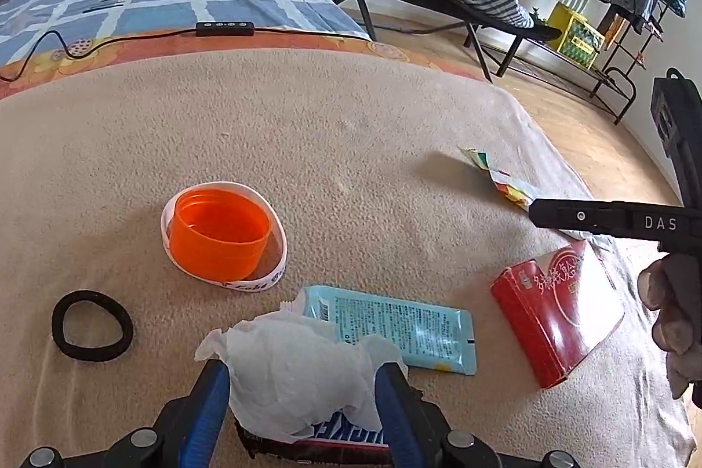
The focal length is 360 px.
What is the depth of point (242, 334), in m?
0.120
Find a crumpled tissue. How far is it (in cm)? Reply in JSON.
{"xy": [299, 372], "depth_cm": 11.5}
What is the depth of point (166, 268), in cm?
16.6
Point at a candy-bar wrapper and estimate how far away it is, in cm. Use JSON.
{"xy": [334, 438], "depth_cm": 12.9}
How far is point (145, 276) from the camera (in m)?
0.162
